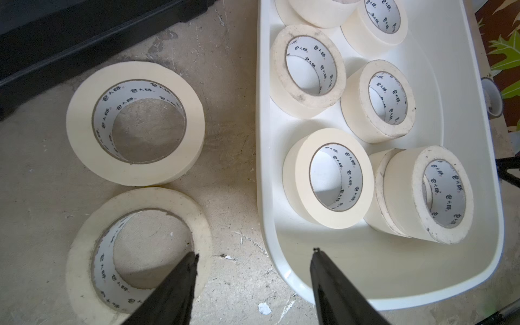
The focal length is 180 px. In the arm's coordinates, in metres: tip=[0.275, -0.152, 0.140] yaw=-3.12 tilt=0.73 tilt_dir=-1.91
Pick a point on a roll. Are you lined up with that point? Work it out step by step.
Roll: pixel (336, 210)
Going straight down, the gripper lands at: (226, 227)
Gap right in the picture ≈ 0.126 m
Gap up in the picture ≈ 0.017 m
Picture right, in the arm's axes = (cos(yaw), sin(yaw)) = (cos(-3.12), sin(-3.12)) = (-1.000, -0.022)
Picture up, in the arm's axes = (-sin(yaw), cos(yaw)) = (0.022, -1.000)
Move = gap right × picture right + gap up × picture up = 0.126 × (-1.000, -0.022) + 0.017 × (0.022, -1.000) = (-0.126, -0.020) m
Goal = tip + move = (0.275, -0.152) + (-0.126, -0.020) = (0.149, -0.172) m
Length of the move = √((-0.126)² + (-0.020)²) = 0.128 m
Lined up (within 0.02 m)? 0.128 ≥ 0.02, so no
